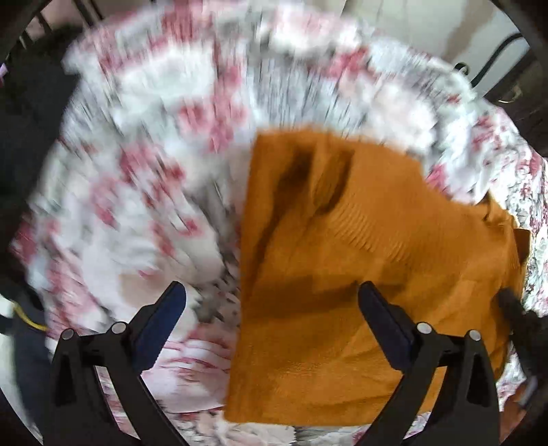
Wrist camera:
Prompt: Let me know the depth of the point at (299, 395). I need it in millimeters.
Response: About 95 millimeters.

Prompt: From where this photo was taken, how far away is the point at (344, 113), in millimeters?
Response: About 117 millimeters.

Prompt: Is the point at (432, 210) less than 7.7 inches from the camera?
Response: Yes.

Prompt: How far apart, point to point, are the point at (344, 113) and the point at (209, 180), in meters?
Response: About 0.096 meters.

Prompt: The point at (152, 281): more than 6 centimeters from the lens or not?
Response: Yes.

